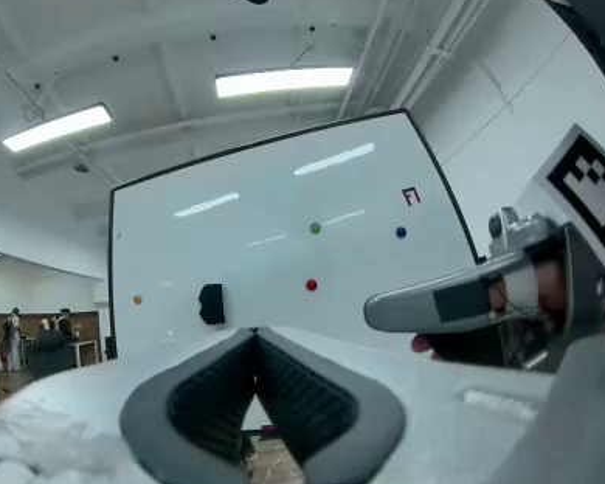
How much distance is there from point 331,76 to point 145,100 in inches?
85.75

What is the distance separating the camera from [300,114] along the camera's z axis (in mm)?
3061

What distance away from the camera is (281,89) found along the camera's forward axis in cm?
180.2

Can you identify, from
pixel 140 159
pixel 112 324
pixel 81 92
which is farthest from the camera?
pixel 140 159

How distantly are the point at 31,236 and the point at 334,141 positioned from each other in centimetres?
462.2

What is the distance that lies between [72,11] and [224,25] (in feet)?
4.87

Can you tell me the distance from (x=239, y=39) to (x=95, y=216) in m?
4.03

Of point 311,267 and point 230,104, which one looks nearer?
point 311,267

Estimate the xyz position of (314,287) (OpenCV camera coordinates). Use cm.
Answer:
(3.4, 12.7, 66.7)

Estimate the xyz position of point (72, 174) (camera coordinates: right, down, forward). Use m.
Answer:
(-3.443, -0.933, 2.356)

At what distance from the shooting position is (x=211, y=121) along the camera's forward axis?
263.2cm

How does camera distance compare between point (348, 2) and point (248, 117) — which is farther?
point (248, 117)

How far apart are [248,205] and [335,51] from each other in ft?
9.09

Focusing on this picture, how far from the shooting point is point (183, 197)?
713 mm

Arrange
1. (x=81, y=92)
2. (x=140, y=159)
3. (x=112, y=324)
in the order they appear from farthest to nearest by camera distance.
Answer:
(x=140, y=159)
(x=81, y=92)
(x=112, y=324)

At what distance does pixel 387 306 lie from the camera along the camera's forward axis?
0.545 feet

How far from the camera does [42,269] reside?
2600 millimetres

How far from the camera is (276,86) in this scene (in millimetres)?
1753

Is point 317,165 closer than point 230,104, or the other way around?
point 317,165

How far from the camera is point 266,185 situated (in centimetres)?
72.7

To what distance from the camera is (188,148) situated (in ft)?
9.66

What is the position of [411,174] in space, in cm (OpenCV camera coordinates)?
(36.6, -21.0, 74.9)

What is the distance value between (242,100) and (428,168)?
2691mm
